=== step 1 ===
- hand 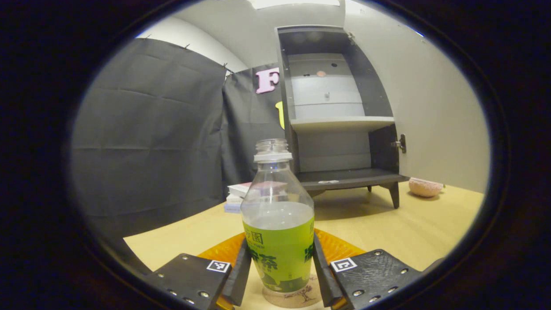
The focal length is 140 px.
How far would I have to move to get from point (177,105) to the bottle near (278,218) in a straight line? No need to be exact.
Roughly 1079 mm
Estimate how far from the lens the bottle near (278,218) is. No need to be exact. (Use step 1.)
Roughly 90 mm
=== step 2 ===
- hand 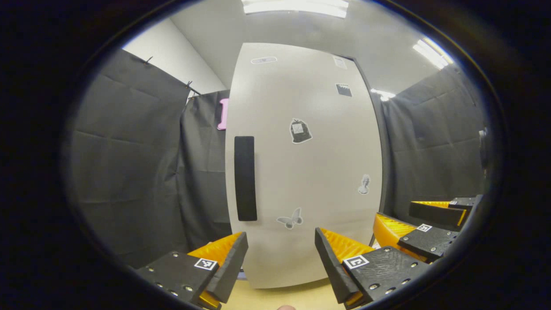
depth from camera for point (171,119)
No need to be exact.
Roughly 934 mm
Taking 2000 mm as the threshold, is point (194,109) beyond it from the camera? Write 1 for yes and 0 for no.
0
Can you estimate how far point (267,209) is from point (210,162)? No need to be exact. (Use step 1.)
Roughly 1060 mm
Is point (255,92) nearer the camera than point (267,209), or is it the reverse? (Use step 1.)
Point (267,209)
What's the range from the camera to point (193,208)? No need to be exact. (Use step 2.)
Roughly 872 mm
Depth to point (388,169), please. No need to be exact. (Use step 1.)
Roughly 424 mm
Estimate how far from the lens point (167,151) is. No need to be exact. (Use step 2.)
Roughly 864 mm
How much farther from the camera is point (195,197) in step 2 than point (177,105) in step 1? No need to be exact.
128 mm
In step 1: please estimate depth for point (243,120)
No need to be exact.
Roughly 1166 mm
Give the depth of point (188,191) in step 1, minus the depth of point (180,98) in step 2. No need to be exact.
-261 mm
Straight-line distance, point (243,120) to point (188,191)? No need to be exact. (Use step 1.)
Roughly 783 mm
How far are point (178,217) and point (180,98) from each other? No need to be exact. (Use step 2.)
Roughly 1204 mm
